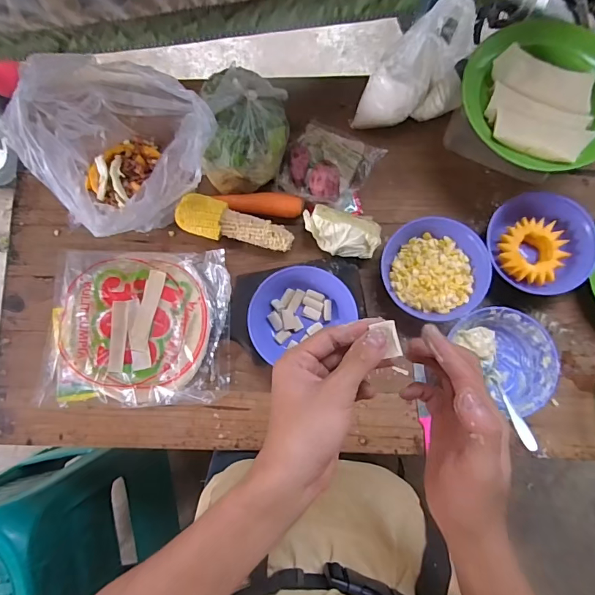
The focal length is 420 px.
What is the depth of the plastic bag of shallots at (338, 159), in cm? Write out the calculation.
Edge pixels: (287, 148), (366, 178)
Physical span ≈ 12.8 cm
Span in the image = √((366 - 287)² + (178 - 148)²) = 85 px
Distance from the camera = focal length · physical span / span in the image = 420 · 12.8 / 85 = 63.2 cm
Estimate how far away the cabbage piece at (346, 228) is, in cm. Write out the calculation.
Edge pixels: (303, 219), (381, 242)
Physical span ≈ 11.7 cm
Span in the image = √((381 - 303)² + (242 - 219)²) = 81 px
Distance from the camera = focal length · physical span / span in the image = 420 · 11.7 / 81 = 60.7 cm
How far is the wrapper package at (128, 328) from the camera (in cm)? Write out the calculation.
Edge pixels: (51, 328), (228, 328)
Physical span ≈ 26.1 cm
Span in the image = 228 - 51 = 177 px
Distance from the camera = focal length · physical span / span in the image = 420 · 26.1 / 177 = 61.9 cm
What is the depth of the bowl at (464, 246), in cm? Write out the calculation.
Edge pixels: (380, 269), (493, 269)
Physical span ≈ 16.2 cm
Span in the image = 493 - 380 = 113 px
Distance from the camera = focal length · physical span / span in the image = 420 · 16.2 / 113 = 60.2 cm
